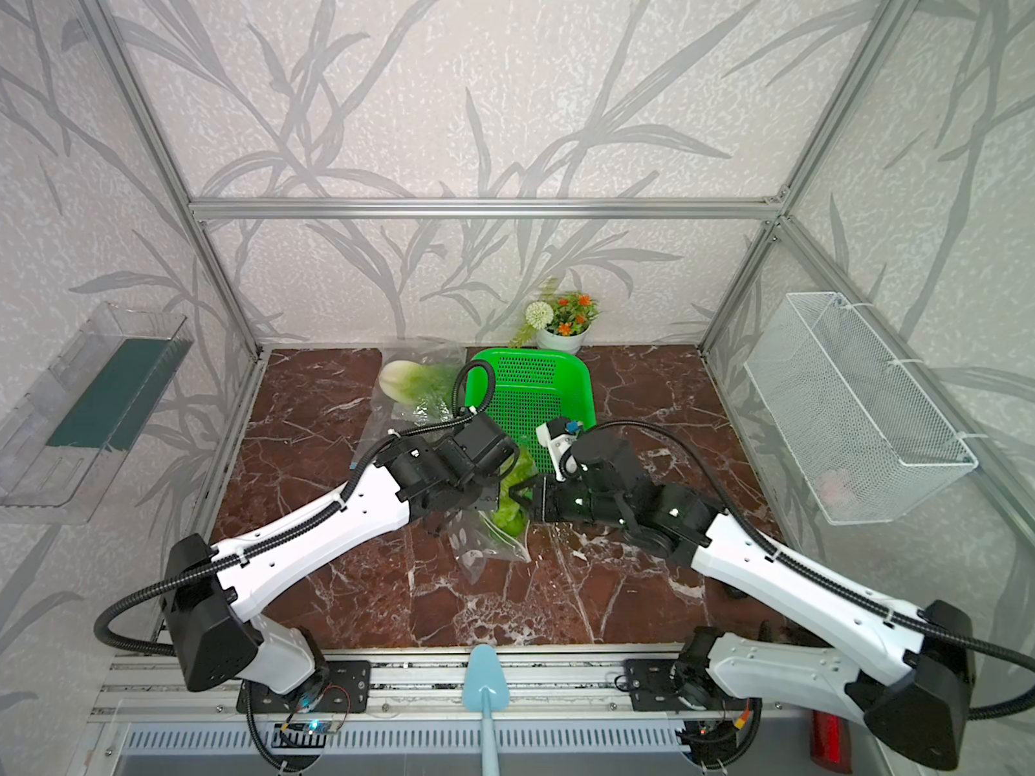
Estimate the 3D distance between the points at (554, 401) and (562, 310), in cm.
21.3
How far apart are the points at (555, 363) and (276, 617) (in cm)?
75.4
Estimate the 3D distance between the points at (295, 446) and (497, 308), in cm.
57.6
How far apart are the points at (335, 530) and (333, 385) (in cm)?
73.7
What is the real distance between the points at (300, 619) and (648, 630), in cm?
59.4
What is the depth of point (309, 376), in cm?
117.6
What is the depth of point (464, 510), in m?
0.65
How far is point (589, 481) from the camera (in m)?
0.57
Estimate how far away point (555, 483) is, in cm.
65.3
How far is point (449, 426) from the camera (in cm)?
57.2
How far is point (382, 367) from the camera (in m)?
1.11
